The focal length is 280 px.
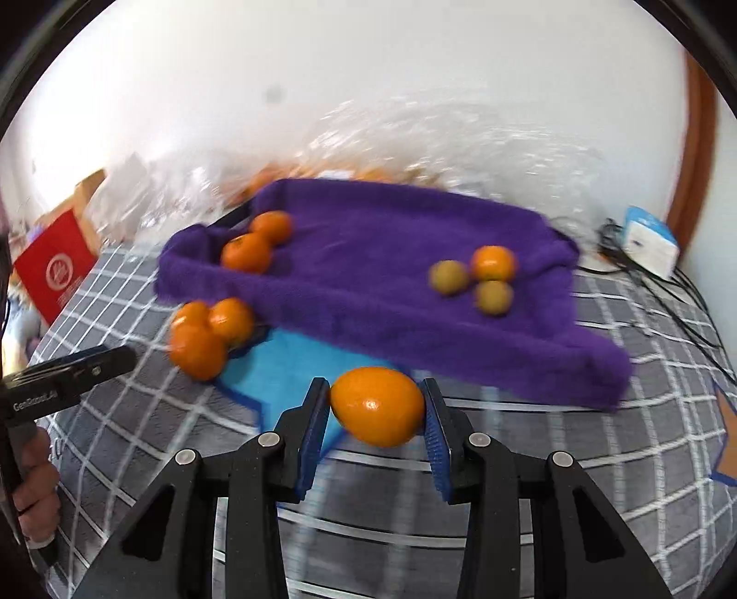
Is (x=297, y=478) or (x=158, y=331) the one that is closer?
(x=297, y=478)

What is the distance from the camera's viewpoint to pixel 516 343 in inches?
5.27

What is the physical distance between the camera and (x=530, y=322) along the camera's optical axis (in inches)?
7.21

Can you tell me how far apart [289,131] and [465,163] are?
30.9 cm

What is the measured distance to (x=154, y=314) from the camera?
0.203 m

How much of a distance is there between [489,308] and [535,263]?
6.4 centimetres

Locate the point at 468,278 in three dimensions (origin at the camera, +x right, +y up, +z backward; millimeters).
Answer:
(70, 26, -201)

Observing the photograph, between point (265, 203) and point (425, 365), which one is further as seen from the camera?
point (265, 203)

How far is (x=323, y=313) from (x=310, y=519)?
0.114 meters

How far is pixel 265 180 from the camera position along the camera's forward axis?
35.7 cm

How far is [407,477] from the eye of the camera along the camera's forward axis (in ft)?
0.395

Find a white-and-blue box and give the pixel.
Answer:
[650,239]

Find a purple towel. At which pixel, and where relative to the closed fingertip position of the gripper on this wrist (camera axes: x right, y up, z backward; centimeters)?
(369, 258), offset (-0.5, 8.5, -11.6)

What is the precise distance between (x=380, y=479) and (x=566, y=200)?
404 mm

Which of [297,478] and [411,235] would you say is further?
[411,235]

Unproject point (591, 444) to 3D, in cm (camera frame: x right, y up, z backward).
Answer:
(12.8, -7.7, -11.8)

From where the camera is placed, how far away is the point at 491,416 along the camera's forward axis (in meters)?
0.142

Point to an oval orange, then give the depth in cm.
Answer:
(378, 405), 9.7 cm

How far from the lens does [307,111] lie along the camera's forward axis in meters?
0.383

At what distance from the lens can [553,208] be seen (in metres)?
0.318
